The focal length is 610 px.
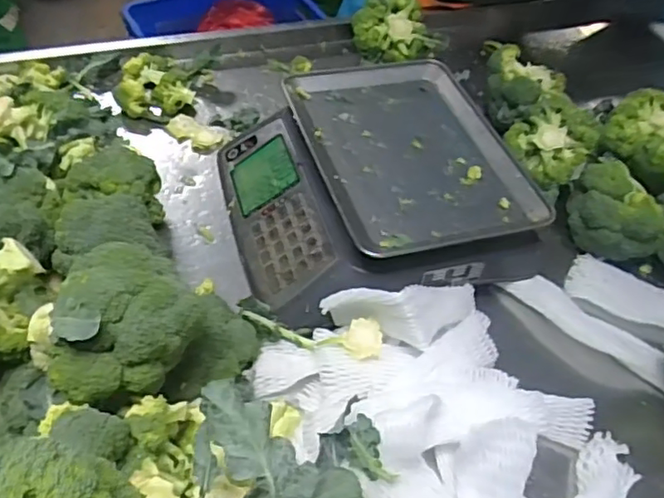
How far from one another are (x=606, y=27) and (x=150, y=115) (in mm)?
798

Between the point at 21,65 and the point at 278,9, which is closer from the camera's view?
the point at 21,65

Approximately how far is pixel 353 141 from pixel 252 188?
139mm

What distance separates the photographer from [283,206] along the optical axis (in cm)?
72.3

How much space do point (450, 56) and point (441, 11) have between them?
9.4 centimetres

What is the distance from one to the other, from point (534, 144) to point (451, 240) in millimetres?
250

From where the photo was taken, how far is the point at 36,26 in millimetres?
2126

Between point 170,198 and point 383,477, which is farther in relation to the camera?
point 170,198

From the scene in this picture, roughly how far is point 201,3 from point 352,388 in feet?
5.723

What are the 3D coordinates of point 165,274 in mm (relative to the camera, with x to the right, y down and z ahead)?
(-140, 21, 514)

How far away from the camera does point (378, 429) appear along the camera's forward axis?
515mm

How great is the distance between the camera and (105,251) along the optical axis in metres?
0.497

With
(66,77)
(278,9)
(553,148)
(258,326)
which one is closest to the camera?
(258,326)

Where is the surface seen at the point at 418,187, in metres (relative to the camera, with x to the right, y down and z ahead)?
(0.100, -0.071, 0.702)

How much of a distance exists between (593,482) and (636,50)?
790mm

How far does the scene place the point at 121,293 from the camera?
468mm

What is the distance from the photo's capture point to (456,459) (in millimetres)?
563

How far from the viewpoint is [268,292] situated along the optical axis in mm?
684

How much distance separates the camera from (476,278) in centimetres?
69.1

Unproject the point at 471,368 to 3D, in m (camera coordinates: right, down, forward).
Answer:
(0.140, 0.120, 0.608)

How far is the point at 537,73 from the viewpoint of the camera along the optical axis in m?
0.891

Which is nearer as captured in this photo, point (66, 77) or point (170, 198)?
point (170, 198)

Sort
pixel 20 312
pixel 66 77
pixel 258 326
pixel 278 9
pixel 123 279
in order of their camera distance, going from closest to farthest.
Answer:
pixel 123 279 < pixel 20 312 < pixel 258 326 < pixel 66 77 < pixel 278 9
